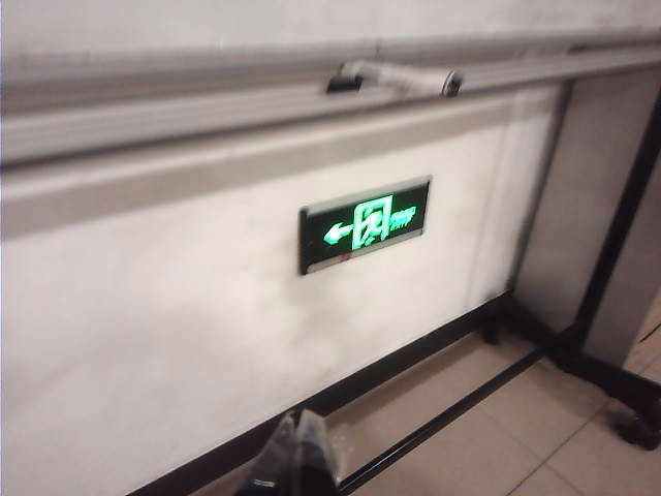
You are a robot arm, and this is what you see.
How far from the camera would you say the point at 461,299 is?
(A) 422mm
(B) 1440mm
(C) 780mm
(B) 1440mm
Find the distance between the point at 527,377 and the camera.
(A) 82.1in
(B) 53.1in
(B) 53.1in
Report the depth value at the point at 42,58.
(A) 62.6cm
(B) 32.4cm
(B) 32.4cm
